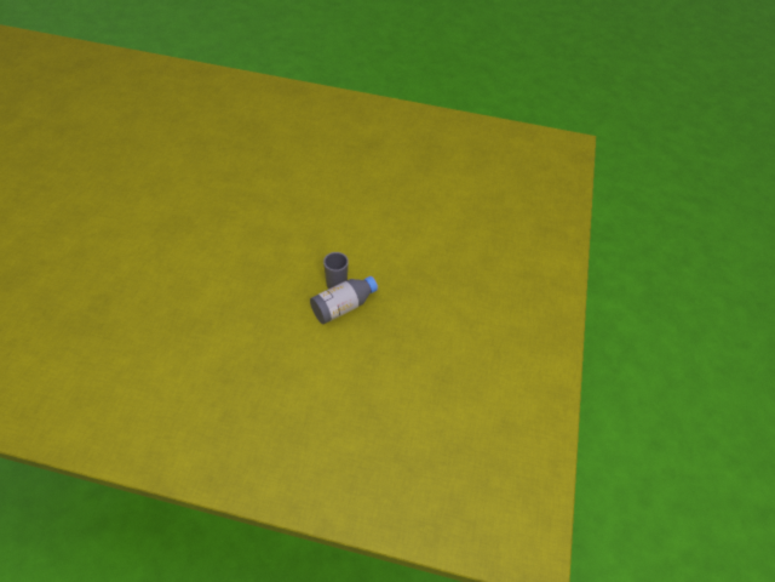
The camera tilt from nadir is 38 deg.
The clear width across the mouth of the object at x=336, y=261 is 0.041 metres.
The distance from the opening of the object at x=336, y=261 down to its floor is 0.066 metres.
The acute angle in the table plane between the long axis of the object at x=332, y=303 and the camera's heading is 53 deg.
